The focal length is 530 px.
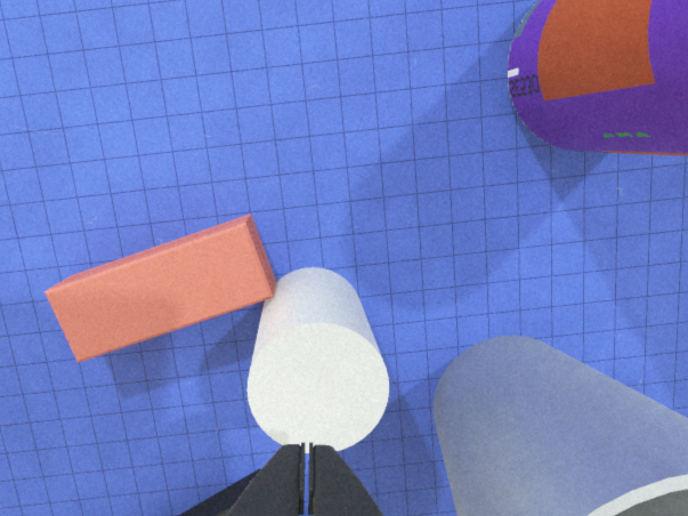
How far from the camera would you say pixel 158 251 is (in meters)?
0.161

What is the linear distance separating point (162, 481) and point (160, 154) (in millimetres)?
122

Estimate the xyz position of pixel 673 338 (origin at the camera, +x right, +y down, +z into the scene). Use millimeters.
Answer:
(119, 29, 202)

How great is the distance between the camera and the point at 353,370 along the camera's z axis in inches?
5.21

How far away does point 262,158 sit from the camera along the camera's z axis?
17.6 cm

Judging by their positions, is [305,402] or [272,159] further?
[272,159]

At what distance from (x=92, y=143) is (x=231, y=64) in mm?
52

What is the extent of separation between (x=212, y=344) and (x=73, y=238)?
2.36 inches

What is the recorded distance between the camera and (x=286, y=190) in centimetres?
17.8

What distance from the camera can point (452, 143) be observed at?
18.0cm

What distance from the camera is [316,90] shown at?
17.2cm

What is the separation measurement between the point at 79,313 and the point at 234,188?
6.3 centimetres

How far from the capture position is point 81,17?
16.1 cm

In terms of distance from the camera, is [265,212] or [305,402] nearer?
[305,402]

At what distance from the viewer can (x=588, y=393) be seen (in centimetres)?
13.8

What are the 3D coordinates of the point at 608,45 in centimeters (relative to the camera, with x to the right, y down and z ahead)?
(5.6, -4.5, 11.7)
